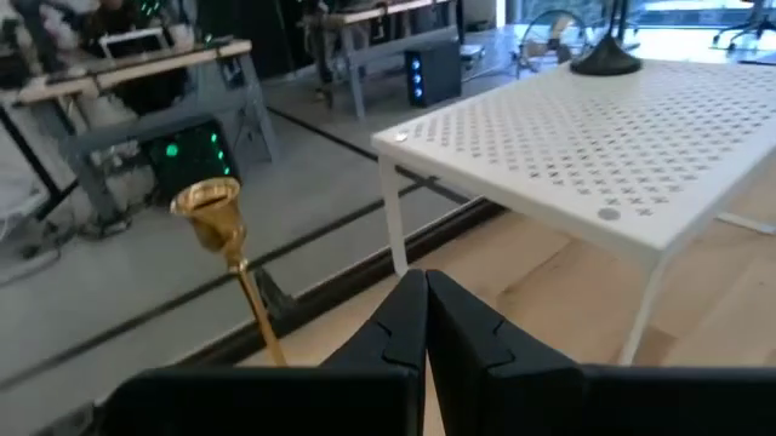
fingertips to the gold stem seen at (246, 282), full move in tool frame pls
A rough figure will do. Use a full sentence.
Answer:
You'd move 4 inches to the left, 2 inches down and 4 inches forward.
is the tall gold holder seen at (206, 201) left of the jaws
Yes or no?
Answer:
Yes.
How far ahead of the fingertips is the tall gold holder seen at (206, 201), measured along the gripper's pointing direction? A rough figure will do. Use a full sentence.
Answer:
The along-axis distance from the fingertips to the tall gold holder seen at (206, 201) works out to 4 inches.
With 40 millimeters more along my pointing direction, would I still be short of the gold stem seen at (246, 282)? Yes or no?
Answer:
Yes.
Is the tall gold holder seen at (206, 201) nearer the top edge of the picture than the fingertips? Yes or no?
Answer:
Yes.
